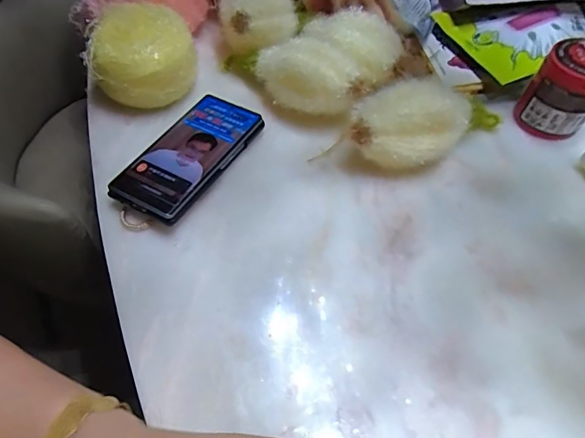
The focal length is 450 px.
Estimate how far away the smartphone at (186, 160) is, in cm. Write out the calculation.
Opposite edges: (134, 209), (238, 105)
Actual span parallel to the image plane ≈ 14.5 cm
Apparent span = √((238 - 134)² + (209 - 105)²) = 147 px
Depth = focal length · actual span / apparent span = 450 · 14.5 / 147 = 44.4 cm
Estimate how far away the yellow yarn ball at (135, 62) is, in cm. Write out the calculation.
Opposite edges: (86, 55), (196, 55)
Actual span parallel to the image plane ≈ 12.1 cm
Apparent span = 196 - 86 = 110 px
Depth = focal length · actual span / apparent span = 450 · 12.1 / 110 = 49.5 cm
